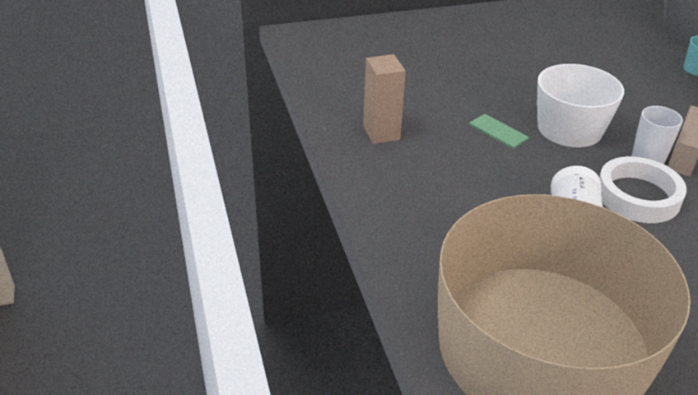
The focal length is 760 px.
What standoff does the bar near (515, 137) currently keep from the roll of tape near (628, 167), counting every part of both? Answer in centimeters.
11
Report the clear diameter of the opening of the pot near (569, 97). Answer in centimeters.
10
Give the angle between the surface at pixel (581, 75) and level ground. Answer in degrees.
82
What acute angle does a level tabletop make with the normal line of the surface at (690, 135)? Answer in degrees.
90
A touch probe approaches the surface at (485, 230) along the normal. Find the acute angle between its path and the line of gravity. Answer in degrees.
86
